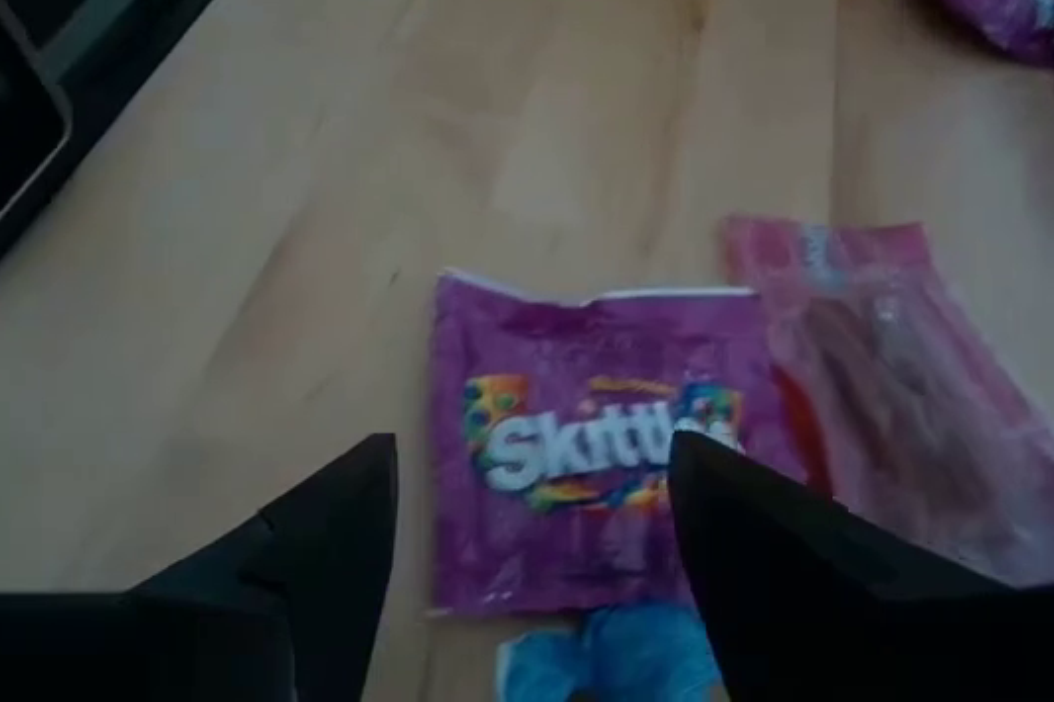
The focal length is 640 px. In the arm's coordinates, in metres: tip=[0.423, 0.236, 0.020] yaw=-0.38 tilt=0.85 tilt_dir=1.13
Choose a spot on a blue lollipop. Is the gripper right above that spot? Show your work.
Blue lollipop: pixel (614, 661)
Where the gripper would land: (505, 488)
Error right in the image ≈ 0.019 m
Error up in the image ≈ -0.031 m
Image right, in the arm's axes = (cos(yaw), sin(yaw)) = (cos(-0.38), sin(-0.38)) = (0.929, -0.371)
Image up, in the arm's axes = (-sin(yaw), cos(yaw)) = (0.371, 0.929)
Move = error right × image right + error up × image up = 0.019 × (0.929, -0.371) + (-0.031) × (0.371, 0.929) = (0.006, -0.036) m
New position = tip + move = (0.423, 0.236) + (0.006, -0.036) = (0.429, 0.200) m
Distance to move = √(0.006² + (-0.036)²) = 0.036 m
Lined up (within 0.02 m)? 0.036 ≥ 0.02, so no
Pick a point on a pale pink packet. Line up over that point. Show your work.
Pale pink packet: pixel (890, 386)
Where the gripper would land: (505, 488)
Error right in the image ≈ 0.097 m
Error up in the image ≈ 0.030 m
Image right, in the arm's axes = (cos(yaw), sin(yaw)) = (cos(-0.38), sin(-0.38)) = (0.929, -0.371)
Image up, in the arm's axes = (-sin(yaw), cos(yaw)) = (0.371, 0.929)
Move = error right × image right + error up × image up = 0.097 × (0.929, -0.371) + 0.030 × (0.371, 0.929) = (0.101, -0.008) m
New position = tip + move = (0.423, 0.236) + (0.101, -0.008) = (0.524, 0.228) m
Distance to move = √(0.101² + (-0.008)²) = 0.101 m
Lined up already (within 0.02 m)? 0.101 ≥ 0.02, so no
